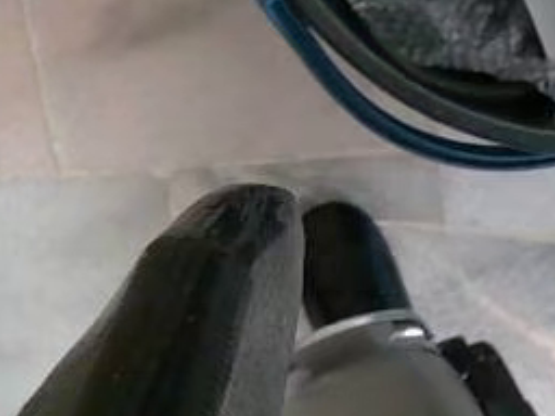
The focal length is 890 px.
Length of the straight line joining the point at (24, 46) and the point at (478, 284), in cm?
35.6

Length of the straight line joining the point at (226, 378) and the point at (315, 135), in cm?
55.0

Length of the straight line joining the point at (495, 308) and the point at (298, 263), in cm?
53.3

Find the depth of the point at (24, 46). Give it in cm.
63.8

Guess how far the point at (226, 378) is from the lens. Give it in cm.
6.9

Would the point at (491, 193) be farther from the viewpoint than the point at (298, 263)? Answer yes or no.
Yes.

